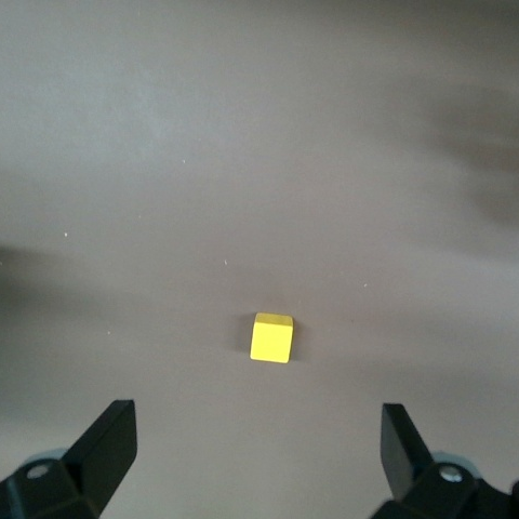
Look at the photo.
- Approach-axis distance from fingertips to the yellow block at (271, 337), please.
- Looking down the gripper's axis, the fingertips are behind the yellow block at (271, 337) by 357mm.
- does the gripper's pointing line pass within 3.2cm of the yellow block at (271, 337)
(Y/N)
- N.
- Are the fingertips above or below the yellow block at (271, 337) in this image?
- The fingertips appear below the yellow block at (271, 337) in the image.
